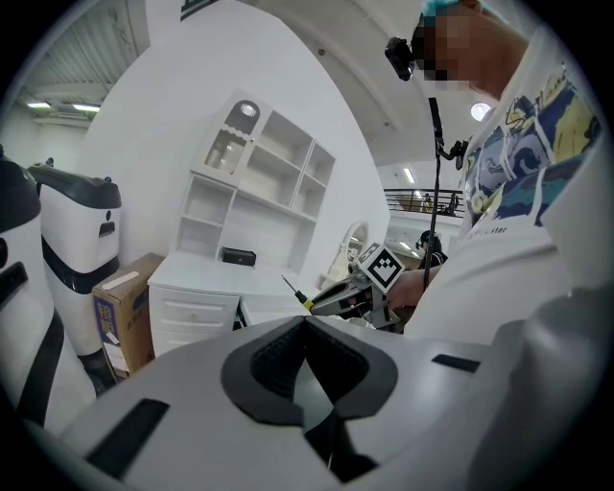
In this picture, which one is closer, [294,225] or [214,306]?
[214,306]

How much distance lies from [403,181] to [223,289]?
570.3cm

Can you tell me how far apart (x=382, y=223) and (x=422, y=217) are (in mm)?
1992

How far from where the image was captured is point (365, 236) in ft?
6.832

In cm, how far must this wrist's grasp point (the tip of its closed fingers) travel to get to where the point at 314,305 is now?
17.3

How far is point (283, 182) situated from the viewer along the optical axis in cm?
118.5

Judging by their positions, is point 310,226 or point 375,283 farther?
point 310,226

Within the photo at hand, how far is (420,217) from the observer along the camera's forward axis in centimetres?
321.4

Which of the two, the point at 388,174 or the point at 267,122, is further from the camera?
the point at 388,174

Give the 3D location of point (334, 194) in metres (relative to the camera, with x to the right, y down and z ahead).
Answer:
(0.336, -0.578, 1.526)

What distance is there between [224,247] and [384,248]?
1.061m

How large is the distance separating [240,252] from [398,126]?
5370 millimetres

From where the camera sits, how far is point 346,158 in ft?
5.051

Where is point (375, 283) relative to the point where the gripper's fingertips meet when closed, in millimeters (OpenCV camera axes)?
(115, 10, 121)

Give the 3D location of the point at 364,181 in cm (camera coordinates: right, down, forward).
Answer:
(83.1, -89.7, 181.8)

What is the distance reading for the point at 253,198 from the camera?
994 mm

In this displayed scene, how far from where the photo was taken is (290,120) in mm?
858

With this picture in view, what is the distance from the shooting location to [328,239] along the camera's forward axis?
163.3cm

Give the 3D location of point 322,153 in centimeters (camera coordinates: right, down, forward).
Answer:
(16.6, -81.5, 113.9)

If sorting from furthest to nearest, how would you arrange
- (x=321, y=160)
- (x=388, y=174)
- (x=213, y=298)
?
1. (x=388, y=174)
2. (x=321, y=160)
3. (x=213, y=298)

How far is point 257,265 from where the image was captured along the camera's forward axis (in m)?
1.130

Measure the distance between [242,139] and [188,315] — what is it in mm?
993

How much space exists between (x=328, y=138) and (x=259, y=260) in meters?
1.431

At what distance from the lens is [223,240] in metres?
1.019

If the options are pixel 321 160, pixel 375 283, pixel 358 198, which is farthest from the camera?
pixel 358 198

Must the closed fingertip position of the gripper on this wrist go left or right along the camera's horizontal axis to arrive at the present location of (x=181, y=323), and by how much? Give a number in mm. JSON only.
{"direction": "left", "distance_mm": 529}

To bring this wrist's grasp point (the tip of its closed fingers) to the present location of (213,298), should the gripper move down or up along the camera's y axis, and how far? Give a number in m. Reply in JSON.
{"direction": "down", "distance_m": 0.167}
